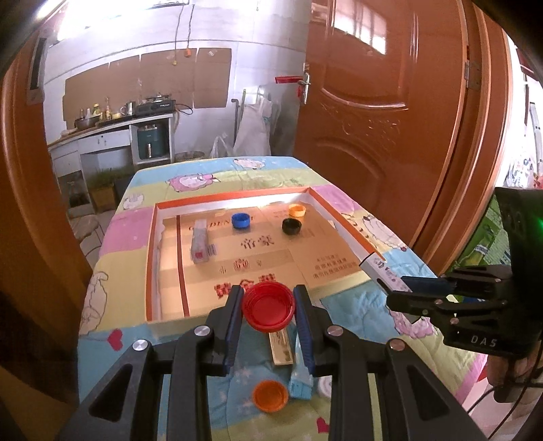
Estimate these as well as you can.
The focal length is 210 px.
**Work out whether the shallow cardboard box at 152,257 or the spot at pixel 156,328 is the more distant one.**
the shallow cardboard box at 152,257

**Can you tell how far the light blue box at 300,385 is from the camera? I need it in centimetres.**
14.8 centimetres

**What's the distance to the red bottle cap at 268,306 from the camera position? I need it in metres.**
0.114 metres

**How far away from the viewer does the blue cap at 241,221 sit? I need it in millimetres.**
341 millimetres

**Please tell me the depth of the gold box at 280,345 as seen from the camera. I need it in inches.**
6.9 inches

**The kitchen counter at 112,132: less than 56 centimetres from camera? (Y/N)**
N

